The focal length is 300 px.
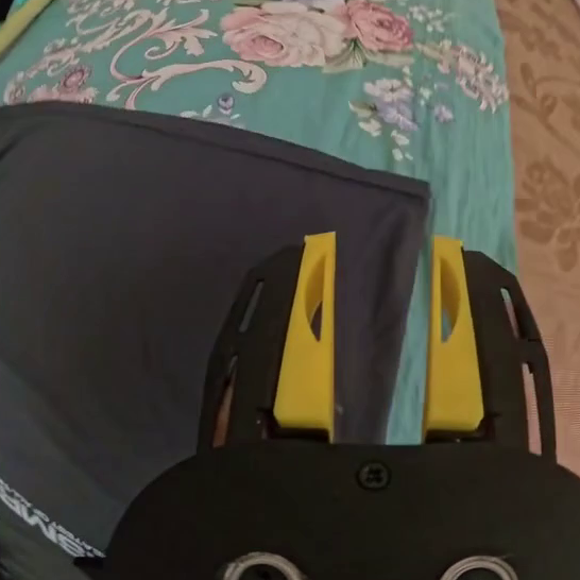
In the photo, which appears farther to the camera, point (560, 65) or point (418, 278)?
point (560, 65)

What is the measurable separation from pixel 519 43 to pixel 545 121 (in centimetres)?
27.5

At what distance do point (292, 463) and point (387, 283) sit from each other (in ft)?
0.866

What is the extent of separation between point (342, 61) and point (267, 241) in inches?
11.41

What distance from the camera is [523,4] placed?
0.430 meters

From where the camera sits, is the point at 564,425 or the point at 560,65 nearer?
the point at 564,425

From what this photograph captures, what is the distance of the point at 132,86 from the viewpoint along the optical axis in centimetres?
32.5

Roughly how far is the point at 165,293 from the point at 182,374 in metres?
0.076

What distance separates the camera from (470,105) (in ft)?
1.113

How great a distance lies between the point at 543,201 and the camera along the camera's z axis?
1.063 ft

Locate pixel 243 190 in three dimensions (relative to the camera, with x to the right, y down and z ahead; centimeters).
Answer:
(-5.2, -10.2, 30.5)

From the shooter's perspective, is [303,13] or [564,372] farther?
[303,13]

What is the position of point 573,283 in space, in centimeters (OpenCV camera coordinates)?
(40.5, 0.7, 30.3)

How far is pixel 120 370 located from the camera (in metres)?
0.274

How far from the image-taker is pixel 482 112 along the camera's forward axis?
0.339m

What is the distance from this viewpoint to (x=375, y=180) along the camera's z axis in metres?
0.312

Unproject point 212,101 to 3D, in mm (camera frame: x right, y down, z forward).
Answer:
(-108, -224, 323)

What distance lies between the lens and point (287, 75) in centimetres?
33.3

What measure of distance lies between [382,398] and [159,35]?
0.576 metres

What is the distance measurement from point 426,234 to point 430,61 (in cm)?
31.6

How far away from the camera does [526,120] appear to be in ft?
1.141
